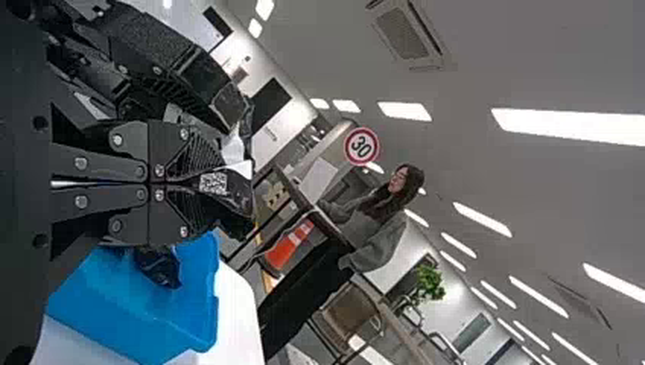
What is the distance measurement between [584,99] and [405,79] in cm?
184.1

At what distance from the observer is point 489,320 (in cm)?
651.6

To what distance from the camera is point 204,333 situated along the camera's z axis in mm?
412

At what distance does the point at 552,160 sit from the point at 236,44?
5.683 metres

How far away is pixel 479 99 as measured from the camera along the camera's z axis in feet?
9.712

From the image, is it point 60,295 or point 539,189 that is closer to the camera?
point 60,295

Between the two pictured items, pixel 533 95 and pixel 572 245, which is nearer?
pixel 533 95

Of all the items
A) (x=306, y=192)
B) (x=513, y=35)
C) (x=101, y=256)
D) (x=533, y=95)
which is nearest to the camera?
(x=101, y=256)

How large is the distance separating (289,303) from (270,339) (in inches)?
10.09

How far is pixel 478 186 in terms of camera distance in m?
4.182

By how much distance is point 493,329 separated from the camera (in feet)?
21.141

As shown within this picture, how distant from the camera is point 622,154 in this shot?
2.266 m

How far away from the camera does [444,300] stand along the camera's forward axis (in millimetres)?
6710

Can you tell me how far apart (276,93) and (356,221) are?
5.297m

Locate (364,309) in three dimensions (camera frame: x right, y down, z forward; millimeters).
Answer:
(282, 973, 2495)

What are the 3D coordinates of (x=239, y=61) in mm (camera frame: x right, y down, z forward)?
(-1708, -2341, 6434)

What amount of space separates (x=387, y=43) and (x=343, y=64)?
1.318m

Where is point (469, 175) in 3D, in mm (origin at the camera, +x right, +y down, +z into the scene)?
(1800, -70, 4168)

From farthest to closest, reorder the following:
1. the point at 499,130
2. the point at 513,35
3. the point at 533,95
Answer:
1. the point at 499,130
2. the point at 533,95
3. the point at 513,35

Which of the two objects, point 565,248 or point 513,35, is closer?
point 513,35

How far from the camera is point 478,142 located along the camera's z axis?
347.4 cm

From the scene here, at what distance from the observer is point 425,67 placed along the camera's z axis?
3207 mm

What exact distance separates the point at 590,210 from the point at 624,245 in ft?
1.396
